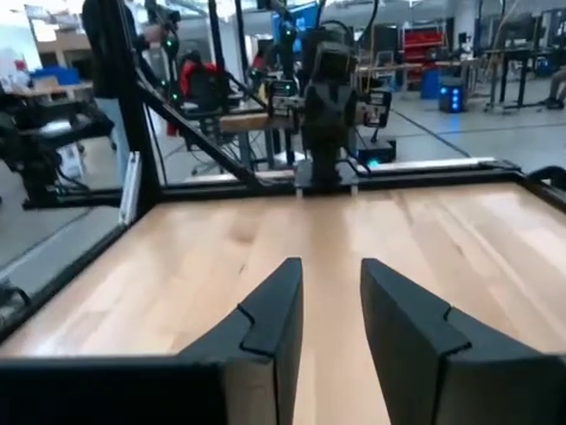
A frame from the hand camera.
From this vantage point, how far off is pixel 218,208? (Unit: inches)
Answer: ~29.0 in
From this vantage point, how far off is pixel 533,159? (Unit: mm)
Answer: ~3356 mm
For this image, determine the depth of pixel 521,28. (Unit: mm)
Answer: ~4904 mm
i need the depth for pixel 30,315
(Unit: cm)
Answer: ~45.5 cm
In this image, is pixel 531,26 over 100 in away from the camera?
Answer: Yes
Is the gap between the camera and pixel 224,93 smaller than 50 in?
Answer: No
